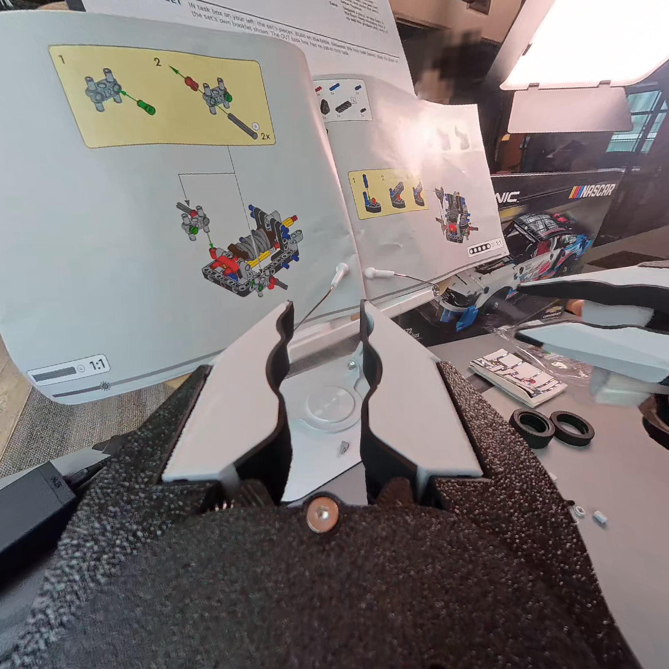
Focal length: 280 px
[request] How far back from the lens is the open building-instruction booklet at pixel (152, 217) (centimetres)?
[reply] ~17.5 cm
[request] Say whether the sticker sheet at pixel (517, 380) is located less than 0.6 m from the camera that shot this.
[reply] yes
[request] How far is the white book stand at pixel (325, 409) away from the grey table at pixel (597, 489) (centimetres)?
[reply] ~29.2 cm
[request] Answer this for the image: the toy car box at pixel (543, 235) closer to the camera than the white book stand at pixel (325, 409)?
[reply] no
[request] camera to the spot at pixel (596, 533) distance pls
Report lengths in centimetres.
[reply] ~24.9 cm
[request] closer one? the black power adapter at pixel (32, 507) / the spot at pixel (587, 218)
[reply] the black power adapter at pixel (32, 507)
